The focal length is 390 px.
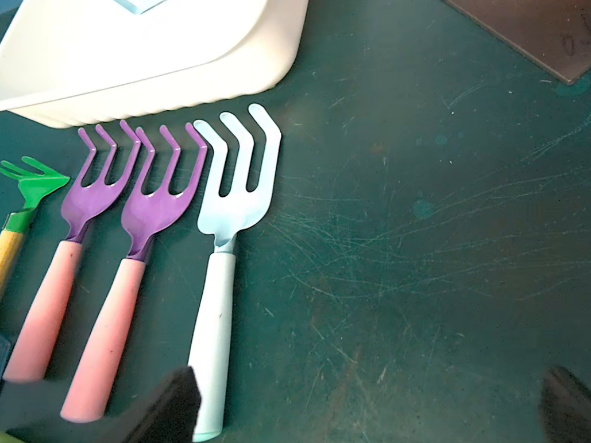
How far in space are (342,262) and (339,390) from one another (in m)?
0.071

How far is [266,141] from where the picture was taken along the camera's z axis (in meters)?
0.322

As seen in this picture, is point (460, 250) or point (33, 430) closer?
point (460, 250)

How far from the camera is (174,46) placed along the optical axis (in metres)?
0.434

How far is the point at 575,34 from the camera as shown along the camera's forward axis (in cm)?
21.8

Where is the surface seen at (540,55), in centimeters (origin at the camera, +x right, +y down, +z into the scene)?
(16.3, -10.3, 22.6)

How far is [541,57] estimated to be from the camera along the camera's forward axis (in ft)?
0.740

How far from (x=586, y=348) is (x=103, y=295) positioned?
13.92 inches

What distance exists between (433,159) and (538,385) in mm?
134

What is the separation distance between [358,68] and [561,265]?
201 mm

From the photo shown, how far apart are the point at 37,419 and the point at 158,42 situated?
1.139ft

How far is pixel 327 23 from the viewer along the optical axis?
335mm

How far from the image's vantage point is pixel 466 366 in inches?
7.97

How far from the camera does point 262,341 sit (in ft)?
0.888

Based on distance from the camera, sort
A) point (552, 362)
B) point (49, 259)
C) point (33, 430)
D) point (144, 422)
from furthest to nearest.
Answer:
1. point (49, 259)
2. point (33, 430)
3. point (552, 362)
4. point (144, 422)

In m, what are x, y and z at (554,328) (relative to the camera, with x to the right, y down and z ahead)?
(0.133, 0.051, 0.185)

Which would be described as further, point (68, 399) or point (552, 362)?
point (68, 399)

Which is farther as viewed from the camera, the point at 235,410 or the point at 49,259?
the point at 49,259

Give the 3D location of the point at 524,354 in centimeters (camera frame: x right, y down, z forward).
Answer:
(11.8, 6.4, 18.9)

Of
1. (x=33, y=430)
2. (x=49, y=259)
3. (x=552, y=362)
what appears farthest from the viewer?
(x=49, y=259)

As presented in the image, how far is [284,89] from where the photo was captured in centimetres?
33.6

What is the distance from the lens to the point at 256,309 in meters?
0.281

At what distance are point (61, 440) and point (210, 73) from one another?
0.902ft
